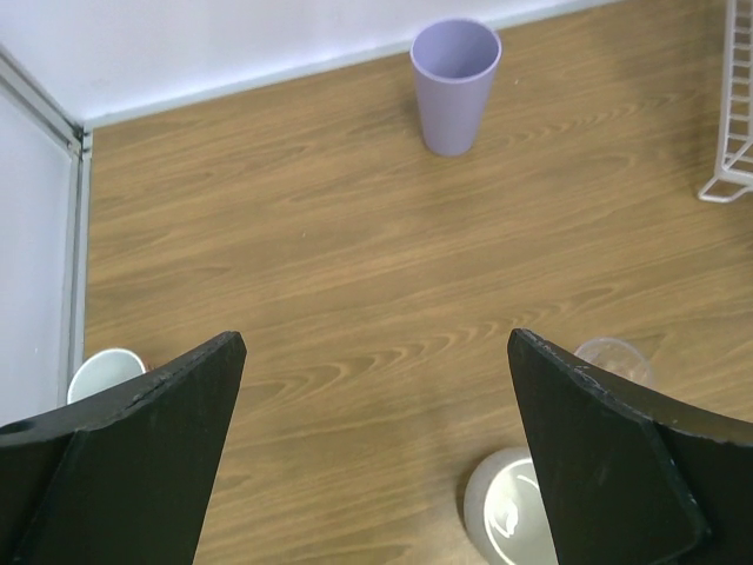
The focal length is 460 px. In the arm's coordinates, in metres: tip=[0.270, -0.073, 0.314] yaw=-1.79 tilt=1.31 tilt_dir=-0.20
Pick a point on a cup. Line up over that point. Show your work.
Cup: pixel (455, 53)
Going straight down, the gripper lands at: (411, 437)
Error right in the picture ≈ 0.066 m
Error up in the picture ≈ 0.375 m
Picture right, in the arm's axes = (cos(yaw), sin(yaw)) = (cos(-1.79), sin(-1.79)) = (-0.217, -0.976)
Picture up, in the arm's axes = (-sin(yaw), cos(yaw)) = (0.976, -0.217)
Move = error right × picture right + error up × picture up = 0.066 × (-0.217, -0.976) + 0.375 × (0.976, -0.217) = (0.352, -0.146) m
Goal = tip + move = (0.270, -0.073) + (0.352, -0.146) = (0.622, -0.219) m
Length of the move = √(0.352² + (-0.146)²) = 0.381 m
Already lined up (within 0.02 m)? 0.381 ≥ 0.02, so no
